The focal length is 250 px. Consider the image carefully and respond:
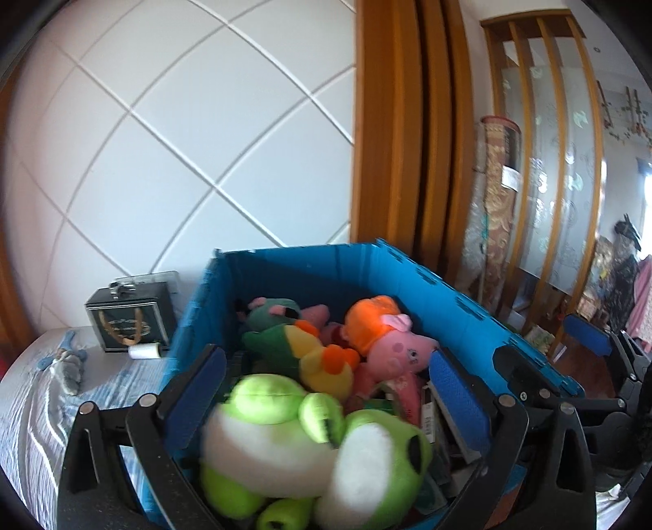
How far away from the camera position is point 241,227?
74.9 centimetres

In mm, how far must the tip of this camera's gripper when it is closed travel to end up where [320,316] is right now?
422

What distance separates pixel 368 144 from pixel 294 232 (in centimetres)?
37.0

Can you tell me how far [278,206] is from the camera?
764mm

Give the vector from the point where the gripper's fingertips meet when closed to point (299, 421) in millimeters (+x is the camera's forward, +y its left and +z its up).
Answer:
(38, 19, -77)

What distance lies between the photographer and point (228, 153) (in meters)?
0.644

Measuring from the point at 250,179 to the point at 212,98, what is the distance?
0.300 m

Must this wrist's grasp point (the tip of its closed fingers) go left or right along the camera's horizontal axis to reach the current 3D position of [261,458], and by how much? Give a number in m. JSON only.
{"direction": "left", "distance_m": 0.046}

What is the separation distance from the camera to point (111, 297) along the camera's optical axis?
0.519 meters

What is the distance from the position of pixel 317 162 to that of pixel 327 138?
9.1 centimetres

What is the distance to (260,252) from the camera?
54.6 cm

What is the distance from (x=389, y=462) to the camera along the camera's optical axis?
14.5 cm

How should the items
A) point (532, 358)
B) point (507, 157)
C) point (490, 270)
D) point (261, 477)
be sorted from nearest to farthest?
1. point (261, 477)
2. point (532, 358)
3. point (507, 157)
4. point (490, 270)

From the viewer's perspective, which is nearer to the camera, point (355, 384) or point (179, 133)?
point (355, 384)

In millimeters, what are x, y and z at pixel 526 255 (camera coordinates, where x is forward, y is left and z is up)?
(1007, -1065, 106)

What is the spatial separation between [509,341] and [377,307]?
0.245 metres

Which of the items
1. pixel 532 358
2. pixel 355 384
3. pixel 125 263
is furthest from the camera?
pixel 125 263

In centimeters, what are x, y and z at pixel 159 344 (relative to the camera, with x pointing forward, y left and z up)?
(58.7, 47.4, -19.6)

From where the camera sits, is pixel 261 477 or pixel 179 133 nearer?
pixel 261 477

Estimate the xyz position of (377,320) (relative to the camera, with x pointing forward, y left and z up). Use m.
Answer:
(0.421, -0.090, -0.076)

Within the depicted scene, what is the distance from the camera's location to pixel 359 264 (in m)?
0.615

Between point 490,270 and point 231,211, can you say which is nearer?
point 231,211

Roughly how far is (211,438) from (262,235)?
2.264 ft

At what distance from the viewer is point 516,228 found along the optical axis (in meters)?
0.983

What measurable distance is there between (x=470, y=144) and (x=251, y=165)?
31.44 inches

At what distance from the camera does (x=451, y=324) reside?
35.3cm

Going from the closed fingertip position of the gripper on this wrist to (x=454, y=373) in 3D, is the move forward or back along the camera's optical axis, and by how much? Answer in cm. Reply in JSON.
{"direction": "back", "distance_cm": 4.7}
